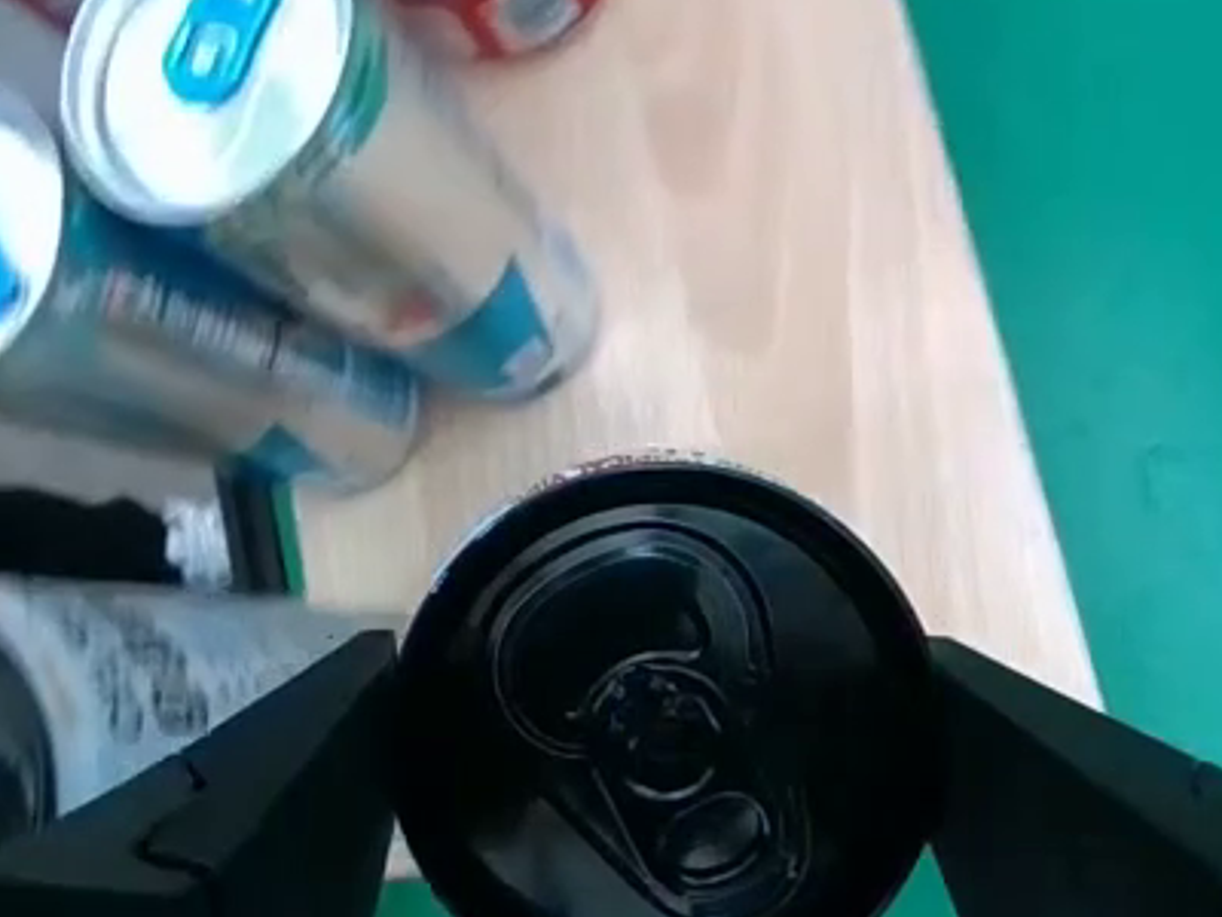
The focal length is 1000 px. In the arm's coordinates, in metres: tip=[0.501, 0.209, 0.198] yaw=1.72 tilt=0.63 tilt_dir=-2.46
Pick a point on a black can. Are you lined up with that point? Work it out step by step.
Black can: at (670, 701)
Where the gripper would land if lowered vertically: (661, 677)
Gap right in the image ≈ 0.004 m
Gap up in the image ≈ -0.003 m
Image right, in the arm's axes = (cos(yaw), sin(yaw)) = (cos(1.72), sin(1.72)) = (-0.149, 0.989)
Image up, in the arm's axes = (-sin(yaw), cos(yaw)) = (-0.989, -0.149)
Move = gap right × image right + gap up × image up = 0.004 × (-0.149, 0.989) + (-0.003) × (-0.989, -0.149) = (0.002, 0.004) m
Goal = tip + move = (0.501, 0.209) + (0.002, 0.004) = (0.503, 0.213) m
Distance to move = √(0.002² + 0.004²) = 0.004 m
Lined up (within 0.02 m)? 0.004 < 0.02, so yes
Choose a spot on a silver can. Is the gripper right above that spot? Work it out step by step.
Silver can: at (25, 689)
Where the gripper would land if lowered vertically: (661, 677)
Gap right in the image ≈ -0.079 m
Gap up in the image ≈ -0.002 m
Image right, in the arm's axes = (cos(yaw), sin(yaw)) = (cos(1.72), sin(1.72)) = (-0.149, 0.989)
Image up, in the arm's axes = (-sin(yaw), cos(yaw)) = (-0.989, -0.149)
Move = gap right × image right + gap up × image up = -0.079 × (-0.149, 0.989) + (-0.002) × (-0.989, -0.149) = (0.014, -0.078) m
Goal = tip + move = (0.501, 0.209) + (0.014, -0.078) = (0.515, 0.131) m
Distance to move = √(0.014² + (-0.078)²) = 0.079 m
Lined up (within 0.02 m)? 0.079 ≥ 0.02, so no
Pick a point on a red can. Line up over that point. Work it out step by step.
Red can: at (496, 4)
Where the gripper would land if lowered vertically: (661, 677)
Gap right in the image ≈ -0.066 m
Gap up in the image ≈ 0.169 m
Image right, in the arm's axes = (cos(yaw), sin(yaw)) = (cos(1.72), sin(1.72)) = (-0.149, 0.989)
Image up, in the arm's axes = (-sin(yaw), cos(yaw)) = (-0.989, -0.149)
Move = gap right × image right + gap up × image up = -0.066 × (-0.149, 0.989) + 0.169 × (-0.989, -0.149) = (-0.157, -0.090) m
Goal = tip + move = (0.501, 0.209) + (-0.157, -0.090) = (0.344, 0.119) m
Distance to move = √((-0.157)² + (-0.090)²) = 0.181 m
Lined up already (within 0.02 m)? 0.181 ≥ 0.02, so no
